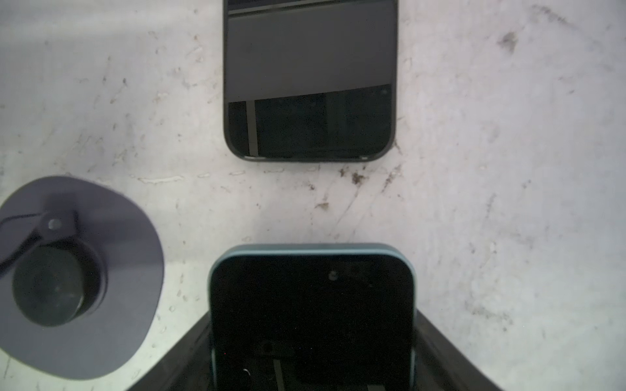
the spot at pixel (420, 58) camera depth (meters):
0.097
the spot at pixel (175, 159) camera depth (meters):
0.099
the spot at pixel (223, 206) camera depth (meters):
0.099
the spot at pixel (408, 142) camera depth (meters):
0.098
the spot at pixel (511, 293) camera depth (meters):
0.097
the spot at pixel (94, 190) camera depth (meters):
0.099
